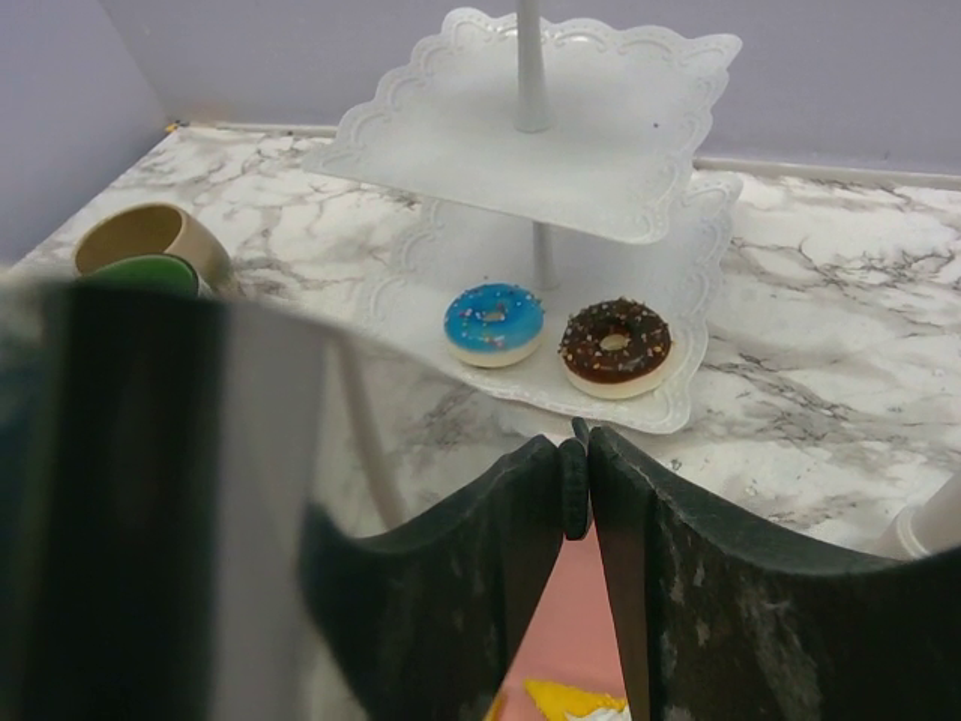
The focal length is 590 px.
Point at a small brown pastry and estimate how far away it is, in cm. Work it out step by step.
Location: (616, 344)
Opposite edges: (565, 366), (669, 332)
Span in pixels = sqrt((669 - 565)^2 + (366 - 332)^2) = 109 px
Physical span: about 6.8 cm
Distance from the camera = focal length * physical span / span in pixels = 590 * 6.8 / 109 = 36.8 cm
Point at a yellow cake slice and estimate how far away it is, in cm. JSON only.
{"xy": [556, 699], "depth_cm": 24.4}
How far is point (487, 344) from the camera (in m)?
0.379
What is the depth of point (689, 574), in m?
0.076
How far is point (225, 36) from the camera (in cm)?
62.9
